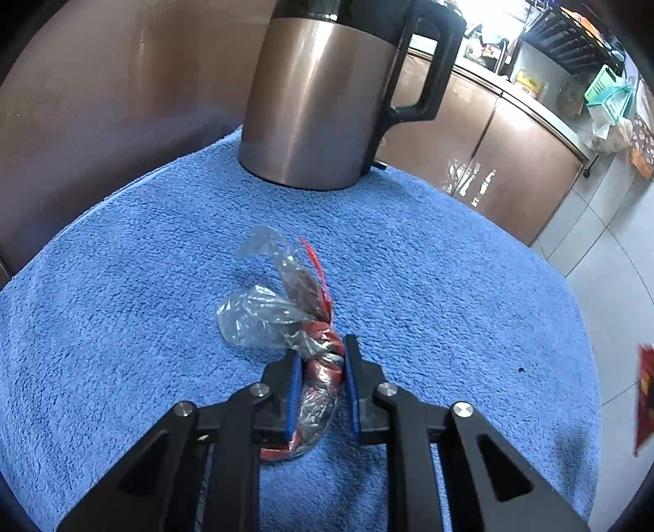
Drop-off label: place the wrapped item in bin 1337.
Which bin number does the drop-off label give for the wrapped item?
The label gives bin 1337.

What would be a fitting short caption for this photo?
Gripper holding a plastic-wrapped item in a kitchen

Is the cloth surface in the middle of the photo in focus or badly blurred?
In reasonably clear focus

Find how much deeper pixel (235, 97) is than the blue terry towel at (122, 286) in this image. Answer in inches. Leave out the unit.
7.1

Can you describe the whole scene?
A black two-jawed gripper holds a small item in clear plastic with red parts above a blue towel. A metallic, black-handled jug stands at the back of the towel. Beyond it are shiny brown cabinets, a cluttered counter and a pale tiled floor.

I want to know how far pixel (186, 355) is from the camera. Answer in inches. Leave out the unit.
4.3

